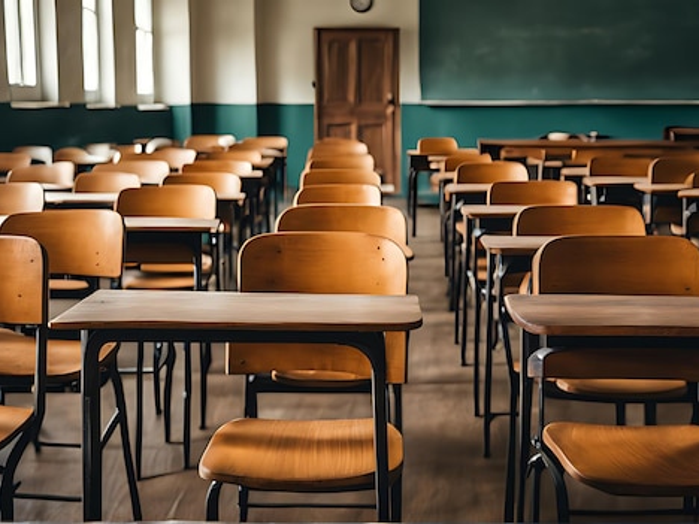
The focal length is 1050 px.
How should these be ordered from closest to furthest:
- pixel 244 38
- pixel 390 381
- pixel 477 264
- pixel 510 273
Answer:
1. pixel 390 381
2. pixel 510 273
3. pixel 477 264
4. pixel 244 38

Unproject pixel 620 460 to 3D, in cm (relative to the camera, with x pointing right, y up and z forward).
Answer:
(58, -42, 226)

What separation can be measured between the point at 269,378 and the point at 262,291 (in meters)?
0.24

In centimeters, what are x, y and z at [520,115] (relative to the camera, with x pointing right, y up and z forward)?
(215, 184, 1326)

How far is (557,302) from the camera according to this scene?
7.77ft

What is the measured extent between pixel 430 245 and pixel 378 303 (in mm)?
6626

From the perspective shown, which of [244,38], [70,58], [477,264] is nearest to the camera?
[477,264]

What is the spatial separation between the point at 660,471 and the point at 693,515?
0.75 m

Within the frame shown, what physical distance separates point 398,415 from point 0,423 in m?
0.96

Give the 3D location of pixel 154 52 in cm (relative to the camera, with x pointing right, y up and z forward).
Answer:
(-249, 268, 1333)

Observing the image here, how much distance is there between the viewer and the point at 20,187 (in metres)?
4.54

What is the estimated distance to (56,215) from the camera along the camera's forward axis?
3.34 metres

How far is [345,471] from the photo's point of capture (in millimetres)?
2144

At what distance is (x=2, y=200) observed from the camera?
4.55m

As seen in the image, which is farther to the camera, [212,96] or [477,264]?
[212,96]

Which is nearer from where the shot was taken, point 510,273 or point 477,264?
point 510,273

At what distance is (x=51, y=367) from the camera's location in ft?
9.40

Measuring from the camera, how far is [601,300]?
2.39 metres

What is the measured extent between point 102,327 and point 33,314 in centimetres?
59

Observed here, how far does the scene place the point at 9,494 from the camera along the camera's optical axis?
2.29m

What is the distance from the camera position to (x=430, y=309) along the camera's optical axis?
19.8ft

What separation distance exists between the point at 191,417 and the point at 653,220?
3240 millimetres

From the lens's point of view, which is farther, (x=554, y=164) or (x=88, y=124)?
(x=88, y=124)
